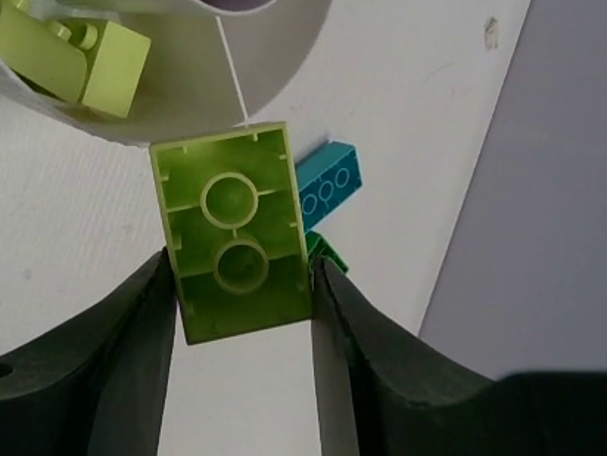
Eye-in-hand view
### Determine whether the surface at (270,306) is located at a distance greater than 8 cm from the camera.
yep

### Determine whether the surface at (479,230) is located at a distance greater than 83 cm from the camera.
nope

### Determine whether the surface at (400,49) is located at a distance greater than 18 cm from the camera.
yep

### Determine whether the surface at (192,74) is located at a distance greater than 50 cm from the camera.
nope

